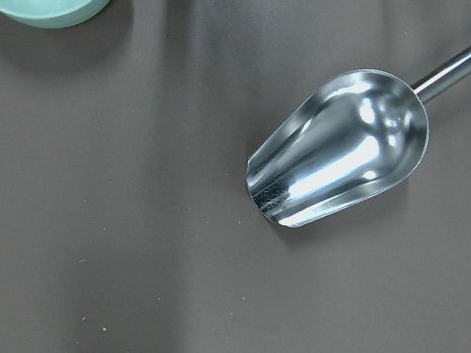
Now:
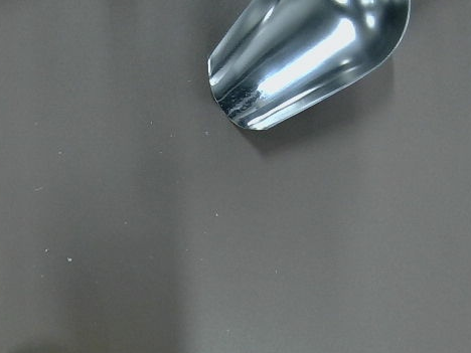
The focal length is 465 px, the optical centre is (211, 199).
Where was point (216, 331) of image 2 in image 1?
out of view
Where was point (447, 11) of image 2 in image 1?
[457, 134]
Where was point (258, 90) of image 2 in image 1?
[289, 190]
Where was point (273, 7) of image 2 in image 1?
[310, 120]
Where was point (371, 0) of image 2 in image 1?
[395, 123]
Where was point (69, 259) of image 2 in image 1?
[104, 329]
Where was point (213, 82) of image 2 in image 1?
[251, 180]
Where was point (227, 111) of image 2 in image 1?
[260, 205]
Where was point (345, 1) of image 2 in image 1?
[372, 122]
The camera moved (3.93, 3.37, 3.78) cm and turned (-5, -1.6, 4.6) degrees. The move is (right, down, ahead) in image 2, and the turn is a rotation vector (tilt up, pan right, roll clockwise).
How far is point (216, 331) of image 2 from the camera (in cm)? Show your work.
In image 1: out of view, so can't triangulate
Depth: about 35.2 cm
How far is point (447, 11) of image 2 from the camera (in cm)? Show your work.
In image 1: (457, 134)
Lens distortion: small
Corrected for the turn = (457, 134) rotated by (5, 1.6, -4.6) degrees = (471, 70)
Parallax in y = 70 - 11 = 59 px
Pixels from centre = 70 - 199 = -129 px
Depth = (focal length * move down - pixels from centre * move ahead) / parallax = (465 * 3.37 - (-129) * 3.78) / 59 = (1567.05 - (-487.62)) / 59 = 2054.67 / 59 = 34.8 cm
